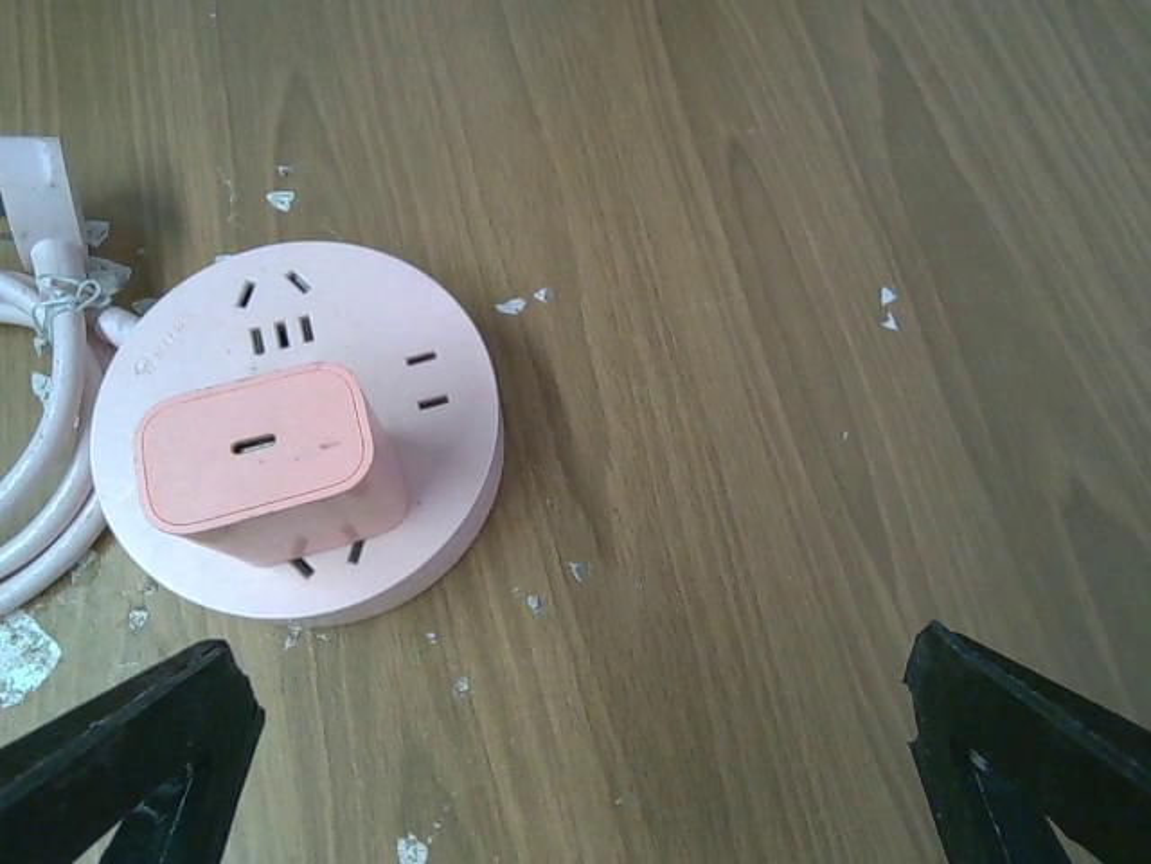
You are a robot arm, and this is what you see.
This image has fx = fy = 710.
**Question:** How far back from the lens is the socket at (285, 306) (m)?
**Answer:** Somewhere near 0.185 metres.

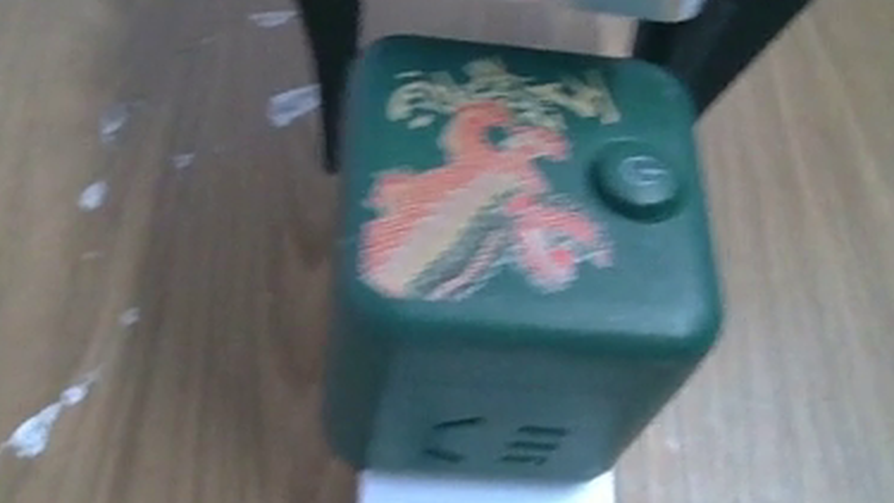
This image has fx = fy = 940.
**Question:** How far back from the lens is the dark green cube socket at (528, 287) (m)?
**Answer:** Somewhere near 0.130 metres.

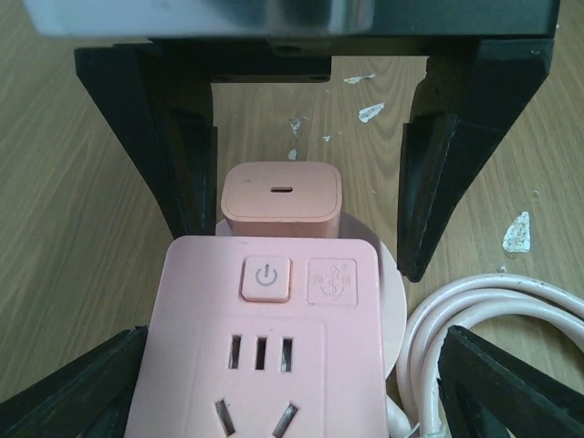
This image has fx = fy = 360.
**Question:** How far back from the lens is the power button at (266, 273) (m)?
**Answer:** Somewhere near 0.094 metres.

